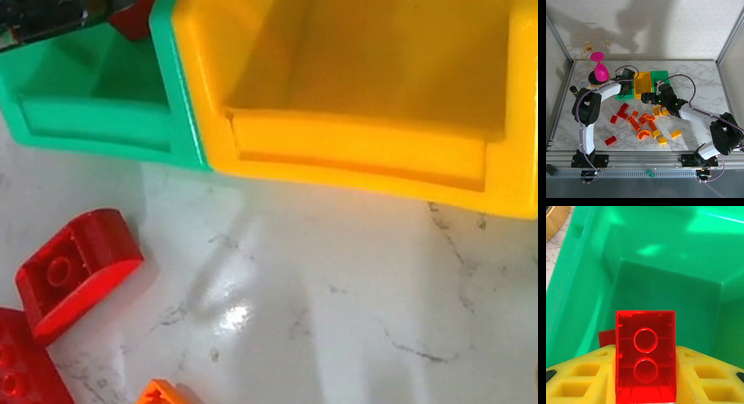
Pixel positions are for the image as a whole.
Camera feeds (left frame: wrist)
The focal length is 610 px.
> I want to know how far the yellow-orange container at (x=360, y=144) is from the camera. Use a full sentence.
From where the picture was taken, the yellow-orange container at (x=360, y=144) is about 8.1 in away.
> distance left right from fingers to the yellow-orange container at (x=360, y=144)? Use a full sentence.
The left-right offset of the yellow-orange container at (x=360, y=144) with respect to the end effector is 1.6 in to the right.
